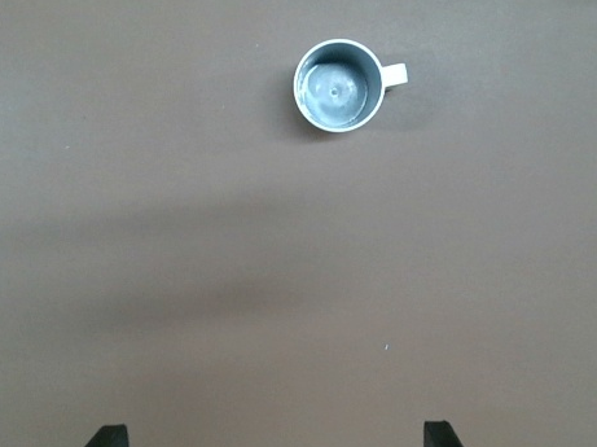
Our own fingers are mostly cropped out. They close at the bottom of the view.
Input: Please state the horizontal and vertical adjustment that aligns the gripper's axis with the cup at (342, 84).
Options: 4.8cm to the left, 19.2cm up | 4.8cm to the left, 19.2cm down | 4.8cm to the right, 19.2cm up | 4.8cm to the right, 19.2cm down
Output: 4.8cm to the right, 19.2cm up
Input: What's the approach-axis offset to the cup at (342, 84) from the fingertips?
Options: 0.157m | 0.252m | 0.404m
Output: 0.404m
